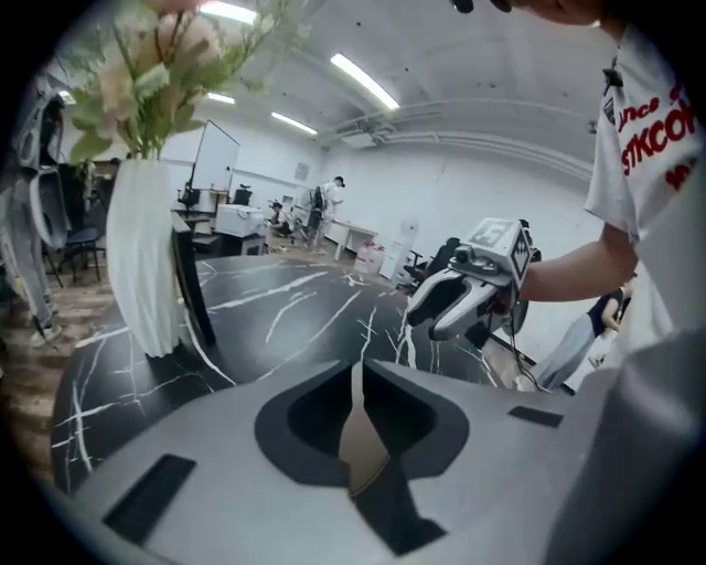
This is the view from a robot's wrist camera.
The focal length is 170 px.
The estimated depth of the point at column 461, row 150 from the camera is 229.4 cm.
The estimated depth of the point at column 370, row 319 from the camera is 37.3 cm.
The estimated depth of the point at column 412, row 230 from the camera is 291.0 cm.
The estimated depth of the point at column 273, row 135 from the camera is 365.0 cm.
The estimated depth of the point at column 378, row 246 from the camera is 330.0 cm.
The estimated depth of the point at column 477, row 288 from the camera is 18.3 cm.
